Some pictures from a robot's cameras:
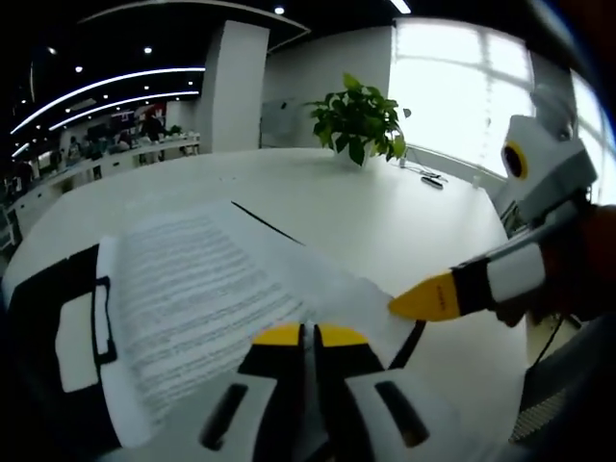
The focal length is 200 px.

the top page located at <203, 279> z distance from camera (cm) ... 14.7
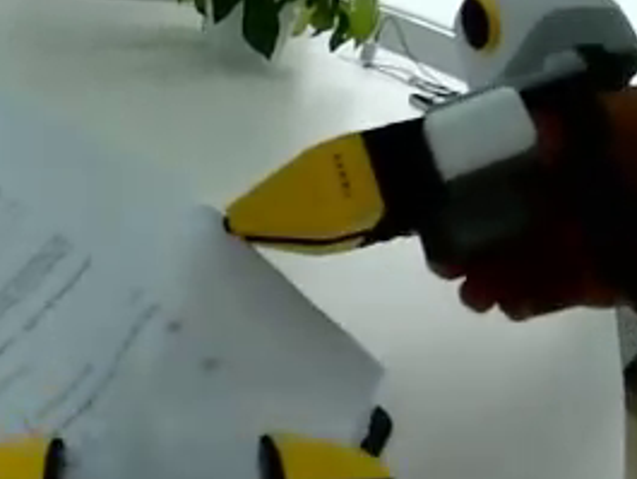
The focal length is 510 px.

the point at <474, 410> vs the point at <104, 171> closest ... point at <474, 410>
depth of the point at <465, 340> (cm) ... 27.6
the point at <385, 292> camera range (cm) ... 28.9
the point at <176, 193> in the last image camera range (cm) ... 29.8
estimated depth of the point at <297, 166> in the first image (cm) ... 63.1
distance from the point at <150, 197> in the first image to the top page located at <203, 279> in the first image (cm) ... 31.4
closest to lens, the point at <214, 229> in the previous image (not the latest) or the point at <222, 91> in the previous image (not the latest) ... point at <214, 229> in the previous image (not the latest)
